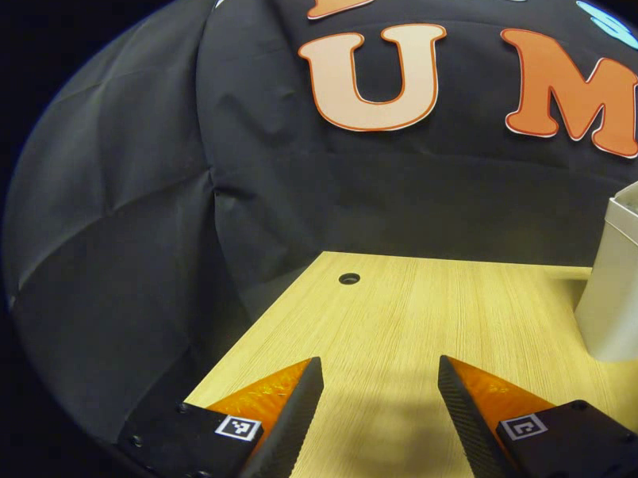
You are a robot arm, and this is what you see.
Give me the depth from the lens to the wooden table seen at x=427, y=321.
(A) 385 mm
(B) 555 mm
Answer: (A)
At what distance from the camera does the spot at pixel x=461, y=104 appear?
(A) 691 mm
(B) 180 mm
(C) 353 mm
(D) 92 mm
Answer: (C)
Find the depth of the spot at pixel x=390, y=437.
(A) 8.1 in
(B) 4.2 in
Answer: (A)
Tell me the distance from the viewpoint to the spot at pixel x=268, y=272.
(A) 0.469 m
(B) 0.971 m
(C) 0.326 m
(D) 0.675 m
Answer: (D)
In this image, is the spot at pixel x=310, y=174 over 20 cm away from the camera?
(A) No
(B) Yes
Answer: (B)
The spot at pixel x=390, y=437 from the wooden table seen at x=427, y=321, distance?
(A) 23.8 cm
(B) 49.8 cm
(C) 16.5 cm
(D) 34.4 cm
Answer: (A)
